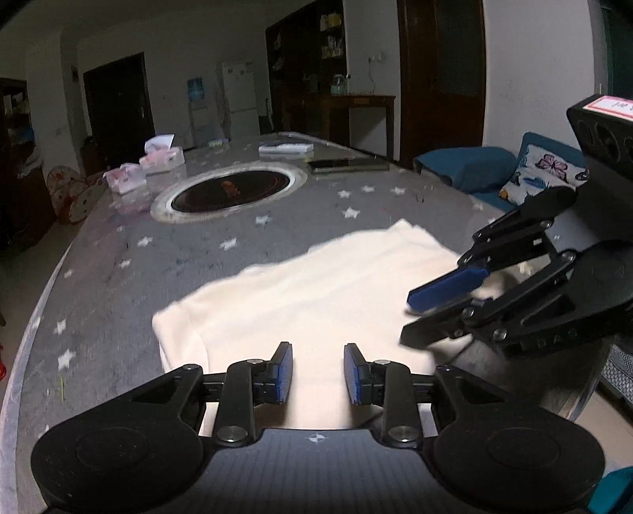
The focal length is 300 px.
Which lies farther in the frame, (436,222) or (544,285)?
(436,222)

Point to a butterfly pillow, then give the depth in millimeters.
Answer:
[542, 174], 1128 millimeters

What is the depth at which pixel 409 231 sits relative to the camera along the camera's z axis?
29.4 centimetres

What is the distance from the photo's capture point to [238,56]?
143.68 inches

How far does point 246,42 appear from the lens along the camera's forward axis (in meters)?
3.568

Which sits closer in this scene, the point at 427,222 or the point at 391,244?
the point at 391,244

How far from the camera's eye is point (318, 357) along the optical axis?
0.176 m

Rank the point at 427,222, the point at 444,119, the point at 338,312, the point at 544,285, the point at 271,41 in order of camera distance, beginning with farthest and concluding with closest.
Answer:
the point at 271,41 → the point at 444,119 → the point at 427,222 → the point at 338,312 → the point at 544,285

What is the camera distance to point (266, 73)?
4.010 meters

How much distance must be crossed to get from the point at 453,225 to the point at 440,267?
14.5 centimetres

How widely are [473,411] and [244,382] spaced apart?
6.8 centimetres

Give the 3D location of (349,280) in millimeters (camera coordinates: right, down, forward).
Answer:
(26, 3, 240)

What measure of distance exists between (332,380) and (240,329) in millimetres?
77

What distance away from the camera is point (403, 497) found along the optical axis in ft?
0.135

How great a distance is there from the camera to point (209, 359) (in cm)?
17.8

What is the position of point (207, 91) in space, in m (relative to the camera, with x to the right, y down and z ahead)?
(-1.768, -2.981, 3.767)

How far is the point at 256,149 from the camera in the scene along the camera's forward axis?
83.2 centimetres

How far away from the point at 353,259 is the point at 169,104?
4.940m
